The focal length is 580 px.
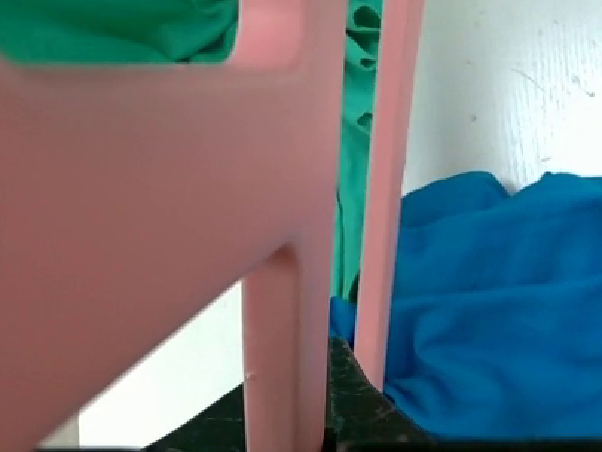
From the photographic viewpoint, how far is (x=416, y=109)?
35.8 cm

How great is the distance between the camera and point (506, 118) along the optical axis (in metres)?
0.318

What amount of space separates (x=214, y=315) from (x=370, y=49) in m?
0.233

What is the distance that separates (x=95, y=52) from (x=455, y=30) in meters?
0.270

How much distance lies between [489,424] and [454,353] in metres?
0.039

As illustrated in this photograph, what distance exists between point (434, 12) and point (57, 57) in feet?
0.874

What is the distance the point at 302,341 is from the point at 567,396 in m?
0.204

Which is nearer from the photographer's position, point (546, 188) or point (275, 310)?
point (275, 310)

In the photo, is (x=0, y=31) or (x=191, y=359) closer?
(x=0, y=31)

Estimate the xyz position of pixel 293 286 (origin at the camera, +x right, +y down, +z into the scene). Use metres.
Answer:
(-0.001, 0.007, 0.063)

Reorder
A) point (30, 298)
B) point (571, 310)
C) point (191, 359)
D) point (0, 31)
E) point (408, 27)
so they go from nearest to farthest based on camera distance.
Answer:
point (30, 298) < point (408, 27) < point (571, 310) < point (0, 31) < point (191, 359)

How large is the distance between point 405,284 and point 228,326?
0.749 feet

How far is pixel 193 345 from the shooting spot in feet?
1.572

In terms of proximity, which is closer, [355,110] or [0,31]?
[355,110]

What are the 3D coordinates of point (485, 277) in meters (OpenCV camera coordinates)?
(0.078, 0.022, 0.242)

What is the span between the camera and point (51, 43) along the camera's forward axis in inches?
17.08

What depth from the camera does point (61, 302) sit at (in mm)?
40

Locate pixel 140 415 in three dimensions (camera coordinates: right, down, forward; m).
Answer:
(-0.145, 0.172, 0.521)

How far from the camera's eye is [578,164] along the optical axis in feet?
0.946

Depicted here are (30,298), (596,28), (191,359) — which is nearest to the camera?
(30,298)

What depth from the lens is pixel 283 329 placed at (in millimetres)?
65

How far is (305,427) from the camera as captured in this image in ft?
0.234

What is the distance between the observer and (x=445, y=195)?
293 mm
